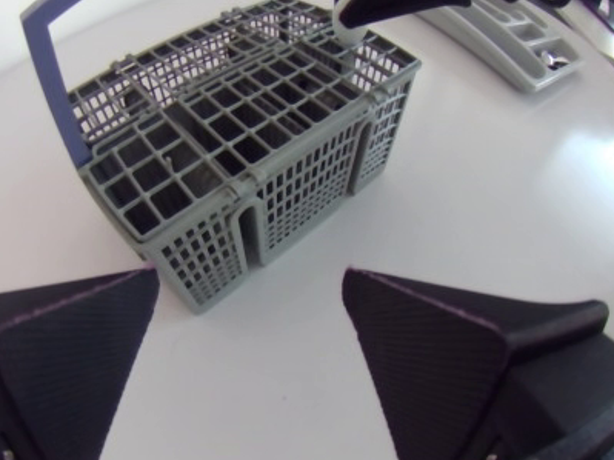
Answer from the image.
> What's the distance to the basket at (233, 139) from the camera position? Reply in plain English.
In camera coordinates, the basket at (233, 139) has a depth of 17.7 cm.
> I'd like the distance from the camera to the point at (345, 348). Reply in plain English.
The point at (345, 348) has a depth from the camera of 23.7 cm.
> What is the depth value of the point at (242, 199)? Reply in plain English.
The camera sees the point at (242, 199) at a depth of 17.1 cm.
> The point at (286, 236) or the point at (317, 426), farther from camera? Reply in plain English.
From the camera's viewpoint, the farther of the point at (286, 236) and the point at (317, 426) is the point at (286, 236).
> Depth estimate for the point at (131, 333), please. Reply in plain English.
In this image, the depth of the point at (131, 333) is roughly 8.3 cm.
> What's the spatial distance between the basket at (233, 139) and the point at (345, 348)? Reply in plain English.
The Euclidean distance from the basket at (233, 139) to the point at (345, 348) measures 16.0 cm.
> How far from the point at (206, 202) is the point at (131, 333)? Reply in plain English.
The distance of the point at (131, 333) from the point at (206, 202) is about 7.8 cm.
